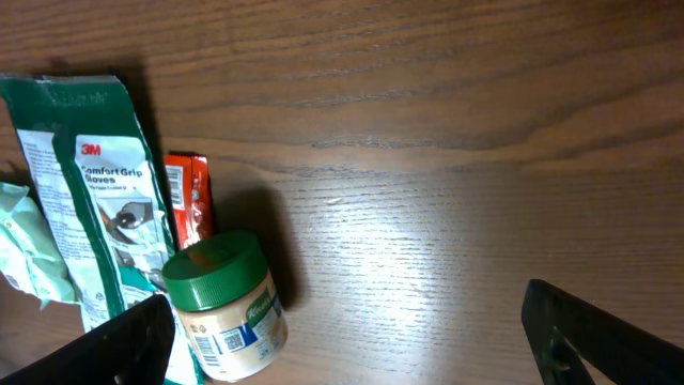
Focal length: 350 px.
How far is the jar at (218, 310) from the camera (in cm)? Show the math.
Actual span ~ 6.2 cm
Endpoints: (182, 325), (274, 288)
Span in pixels = sqrt((274 - 182)**2 + (325 - 288)**2) = 99 px
Depth = focal length * actual span / span in pixels = 350 * 6.2 / 99 = 21.9 cm
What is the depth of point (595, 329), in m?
0.07
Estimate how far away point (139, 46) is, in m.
0.23
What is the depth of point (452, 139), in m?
0.20
